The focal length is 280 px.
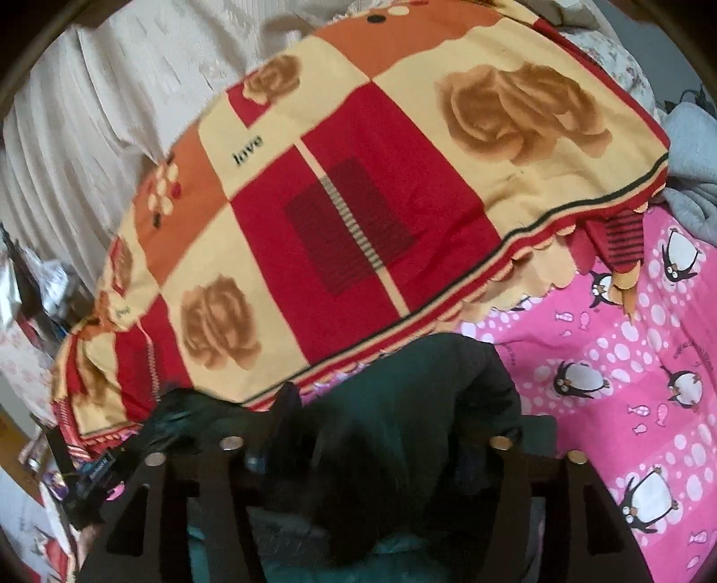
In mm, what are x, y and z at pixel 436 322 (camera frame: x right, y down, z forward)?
(84, 5, 303)

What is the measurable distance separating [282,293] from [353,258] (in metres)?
0.107

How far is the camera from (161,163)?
15.89 inches

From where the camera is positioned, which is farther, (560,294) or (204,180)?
(204,180)

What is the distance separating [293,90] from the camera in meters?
0.287

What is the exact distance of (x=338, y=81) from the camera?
267 mm

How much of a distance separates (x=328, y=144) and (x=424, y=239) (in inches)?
6.84

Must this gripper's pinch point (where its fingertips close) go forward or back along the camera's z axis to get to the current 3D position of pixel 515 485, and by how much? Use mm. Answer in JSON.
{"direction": "back", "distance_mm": 74}

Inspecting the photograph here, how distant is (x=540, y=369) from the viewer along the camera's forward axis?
0.739ft

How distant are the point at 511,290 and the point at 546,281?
0.135 ft

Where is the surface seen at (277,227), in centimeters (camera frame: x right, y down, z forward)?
(-11.0, -11.8, 33.7)

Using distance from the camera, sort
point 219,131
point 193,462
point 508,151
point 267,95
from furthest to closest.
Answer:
1. point 219,131
2. point 267,95
3. point 508,151
4. point 193,462

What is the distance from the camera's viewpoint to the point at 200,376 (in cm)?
43.7

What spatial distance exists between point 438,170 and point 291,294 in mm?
232

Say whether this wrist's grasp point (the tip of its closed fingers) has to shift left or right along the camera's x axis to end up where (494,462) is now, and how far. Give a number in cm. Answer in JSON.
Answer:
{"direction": "right", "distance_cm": 4.0}

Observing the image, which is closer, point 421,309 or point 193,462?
point 193,462

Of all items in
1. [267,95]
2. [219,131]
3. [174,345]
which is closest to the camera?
[267,95]

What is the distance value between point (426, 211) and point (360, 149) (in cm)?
11.3

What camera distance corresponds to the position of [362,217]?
30.1cm

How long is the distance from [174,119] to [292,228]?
1.758ft

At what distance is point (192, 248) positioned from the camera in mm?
393

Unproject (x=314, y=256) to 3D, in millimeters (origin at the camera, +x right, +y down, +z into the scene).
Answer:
(-56, -74, 327)

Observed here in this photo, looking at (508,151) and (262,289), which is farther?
(262,289)

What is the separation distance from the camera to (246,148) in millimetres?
328

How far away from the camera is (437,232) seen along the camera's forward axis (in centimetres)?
27.5

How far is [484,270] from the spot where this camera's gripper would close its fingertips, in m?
0.205

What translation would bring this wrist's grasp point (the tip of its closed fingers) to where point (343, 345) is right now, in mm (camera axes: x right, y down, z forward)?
(-23, -2, 209)
